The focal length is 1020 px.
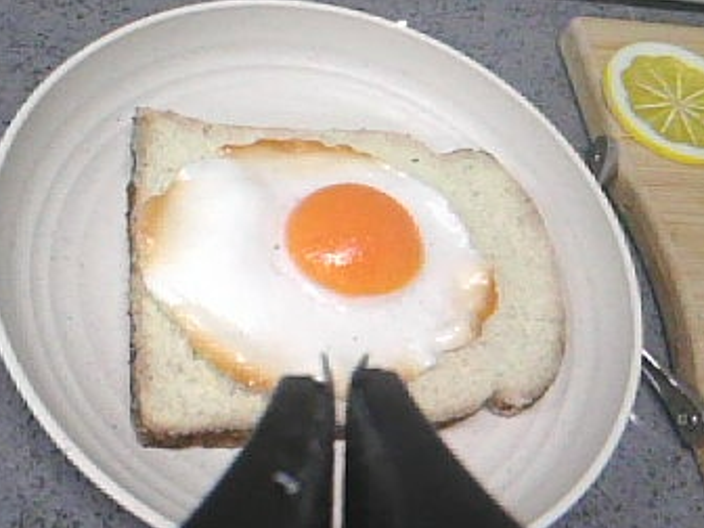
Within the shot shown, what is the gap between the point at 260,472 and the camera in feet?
0.311

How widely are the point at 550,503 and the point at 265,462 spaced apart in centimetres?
19.6

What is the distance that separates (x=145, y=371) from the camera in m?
0.278

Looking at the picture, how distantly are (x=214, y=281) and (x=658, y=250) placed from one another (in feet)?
0.525

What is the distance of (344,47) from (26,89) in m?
0.110

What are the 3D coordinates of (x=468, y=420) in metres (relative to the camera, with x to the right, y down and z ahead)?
(0.035, 0.047, 0.312)

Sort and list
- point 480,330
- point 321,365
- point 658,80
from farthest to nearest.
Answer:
point 658,80 > point 480,330 > point 321,365

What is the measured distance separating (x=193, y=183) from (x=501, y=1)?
0.618ft

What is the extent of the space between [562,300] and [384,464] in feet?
0.779

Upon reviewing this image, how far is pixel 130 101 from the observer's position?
0.335m

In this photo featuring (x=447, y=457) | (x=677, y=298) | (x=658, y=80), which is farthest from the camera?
(x=658, y=80)

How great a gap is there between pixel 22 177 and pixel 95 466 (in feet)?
0.306

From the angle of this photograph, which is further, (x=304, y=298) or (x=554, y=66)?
(x=554, y=66)

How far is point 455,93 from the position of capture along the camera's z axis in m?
0.364

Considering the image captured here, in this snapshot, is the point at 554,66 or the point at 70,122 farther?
the point at 554,66

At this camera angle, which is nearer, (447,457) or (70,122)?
(447,457)

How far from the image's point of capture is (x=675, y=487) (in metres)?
0.323

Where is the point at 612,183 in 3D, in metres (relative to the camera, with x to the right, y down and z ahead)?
(0.095, -0.030, 0.376)

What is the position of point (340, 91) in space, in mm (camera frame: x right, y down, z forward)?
(-4, -62, 365)

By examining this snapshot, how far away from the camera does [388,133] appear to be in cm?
34.4

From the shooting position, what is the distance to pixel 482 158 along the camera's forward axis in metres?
0.347

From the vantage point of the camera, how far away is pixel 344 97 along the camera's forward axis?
0.365 m

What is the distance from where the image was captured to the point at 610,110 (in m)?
0.382
